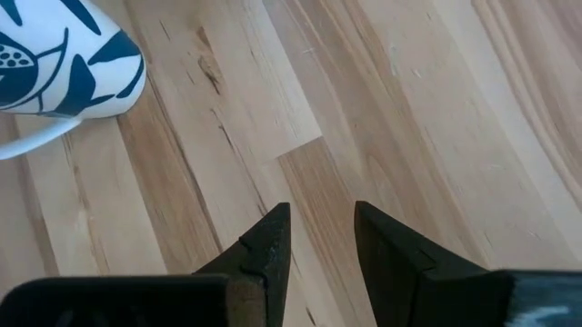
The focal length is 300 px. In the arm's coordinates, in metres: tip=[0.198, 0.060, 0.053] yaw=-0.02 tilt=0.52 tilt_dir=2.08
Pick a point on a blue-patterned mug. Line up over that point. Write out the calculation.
Blue-patterned mug: pixel (63, 59)
Going straight down, the gripper lands at: (346, 204)
Gap right in the image ≈ -0.130 m
Gap up in the image ≈ 0.073 m
Image right, in the arm's axes = (cos(yaw), sin(yaw)) = (cos(-0.02), sin(-0.02)) = (1.000, -0.020)
Image up, in the arm's axes = (-sin(yaw), cos(yaw)) = (0.020, 1.000)
Move = gap right × image right + gap up × image up = -0.130 × (1.000, -0.020) + 0.073 × (0.020, 1.000) = (-0.129, 0.076) m
Goal = tip + move = (0.198, 0.060) + (-0.129, 0.076) = (0.069, 0.136) m
Length of the move = √((-0.129)² + 0.076²) = 0.150 m
Lined up already (within 0.02 m)? 0.150 ≥ 0.02, so no
